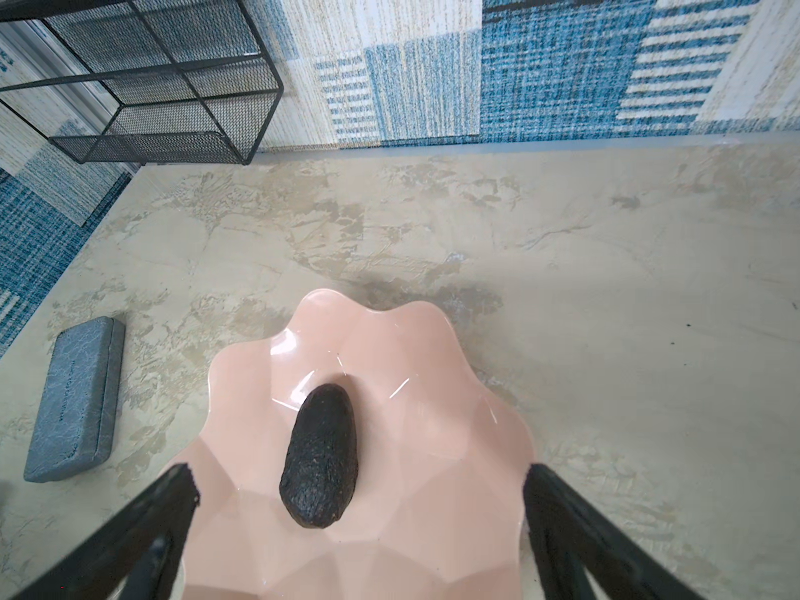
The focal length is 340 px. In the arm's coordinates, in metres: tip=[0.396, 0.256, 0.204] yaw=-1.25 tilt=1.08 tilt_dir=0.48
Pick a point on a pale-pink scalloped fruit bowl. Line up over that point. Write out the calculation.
Pale-pink scalloped fruit bowl: at (426, 534)
Spot straight below the gripper: (428, 517)
Offset right in the picture ≈ -0.003 m
Offset up in the picture ≈ -0.009 m
Picture right, in the arm's axes = (cos(yaw), sin(yaw)) = (cos(-1.25), sin(-1.25)) = (0.315, -0.949)
Picture up, in the arm's axes = (-sin(yaw), cos(yaw)) = (0.949, 0.315)
Move = offset right · picture right + offset up · picture up = -0.003 · (0.315, -0.949) + (-0.009) · (0.949, 0.315) = (-0.009, 0.000) m
Goal = tip + move = (0.396, 0.256) + (-0.009, 0.000) = (0.387, 0.256) m
Length of the move = √((-0.009)² + 0.000²) = 0.009 m
Already lined up (within 0.02 m)? 0.009 < 0.02, so yes
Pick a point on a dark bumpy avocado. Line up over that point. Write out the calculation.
Dark bumpy avocado: at (319, 476)
Spot straight below the gripper: (428, 517)
Offset right in the picture ≈ -0.065 m
Offset up in the picture ≈ 0.021 m
Picture right, in the arm's axes = (cos(yaw), sin(yaw)) = (cos(-1.25), sin(-1.25)) = (0.315, -0.949)
Picture up, in the arm's axes = (-sin(yaw), cos(yaw)) = (0.949, 0.315)
Move = offset right · picture right + offset up · picture up = -0.065 · (0.315, -0.949) + 0.021 · (0.949, 0.315) = (-0.001, 0.068) m
Goal = tip + move = (0.396, 0.256) + (-0.001, 0.068) = (0.395, 0.324) m
Length of the move = √((-0.001)² + 0.068²) = 0.068 m
Already lined up (within 0.02 m)? 0.068 ≥ 0.02, so no
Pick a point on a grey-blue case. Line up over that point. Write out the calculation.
Grey-blue case: at (72, 436)
Spot straight below the gripper: (428, 517)
Offset right in the picture ≈ -0.331 m
Offset up in the picture ≈ 0.068 m
Picture right, in the arm's axes = (cos(yaw), sin(yaw)) = (cos(-1.25), sin(-1.25)) = (0.315, -0.949)
Picture up, in the arm's axes = (-sin(yaw), cos(yaw)) = (0.949, 0.315)
Move = offset right · picture right + offset up · picture up = -0.331 · (0.315, -0.949) + 0.068 · (0.949, 0.315) = (-0.040, 0.336) m
Goal = tip + move = (0.396, 0.256) + (-0.040, 0.336) = (0.356, 0.592) m
Length of the move = √((-0.040)² + 0.336²) = 0.338 m
Already lined up (within 0.02 m)? 0.338 ≥ 0.02, so no
